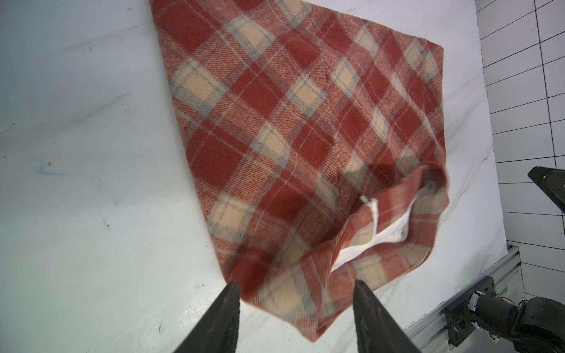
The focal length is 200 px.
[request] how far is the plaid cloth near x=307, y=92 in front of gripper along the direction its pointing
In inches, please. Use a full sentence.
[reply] The forward offset of the plaid cloth near x=307, y=92 from the gripper's fingertips along the gripper's axis is 8.8 in.
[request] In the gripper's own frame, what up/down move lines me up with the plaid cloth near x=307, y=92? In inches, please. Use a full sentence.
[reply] The TCP, moving up or down in gripper coordinates to center on the plaid cloth near x=307, y=92, needs to go 2.5 in up.
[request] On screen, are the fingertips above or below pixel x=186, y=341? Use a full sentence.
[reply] The fingertips appear above pixel x=186, y=341 in the camera image.
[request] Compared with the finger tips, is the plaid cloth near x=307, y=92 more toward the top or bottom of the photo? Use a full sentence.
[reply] The plaid cloth near x=307, y=92 is closer to the top edge than the finger tips.
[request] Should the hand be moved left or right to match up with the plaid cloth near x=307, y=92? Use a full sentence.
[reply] To grasp the plaid cloth near x=307, y=92, the jaws have to slide right.
